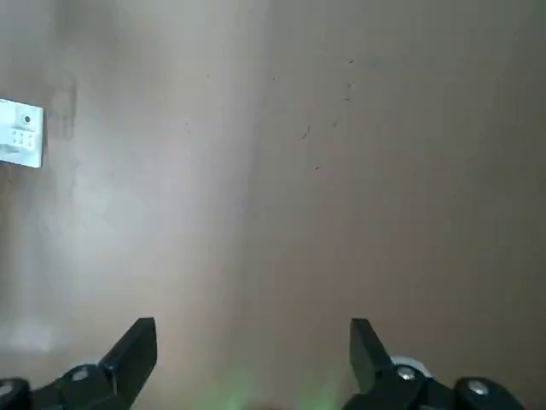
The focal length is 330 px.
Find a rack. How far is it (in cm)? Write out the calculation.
Location: (21, 145)
Edge pixels: (22, 103), (22, 165)
Size in the image = 165 − 103 = 62 px
Real size ≈ 10.0 cm
Distance from the camera = focal length × real size ÷ size in the image = 330 × 10.0 ÷ 62 = 53.2 cm
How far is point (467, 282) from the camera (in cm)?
59.3
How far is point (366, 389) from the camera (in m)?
0.111
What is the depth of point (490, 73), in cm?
50.9
